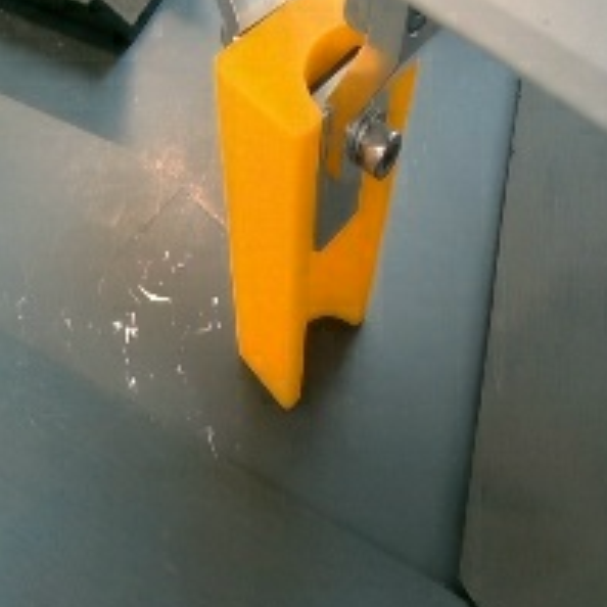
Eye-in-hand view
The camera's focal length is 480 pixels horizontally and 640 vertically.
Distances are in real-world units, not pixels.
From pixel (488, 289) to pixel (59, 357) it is eighteen centimetres.
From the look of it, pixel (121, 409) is seventeen centimetres from the camera.
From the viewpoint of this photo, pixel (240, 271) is sixteen centimetres away.
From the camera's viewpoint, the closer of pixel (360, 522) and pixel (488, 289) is pixel (360, 522).
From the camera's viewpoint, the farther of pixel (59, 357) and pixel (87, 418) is pixel (59, 357).
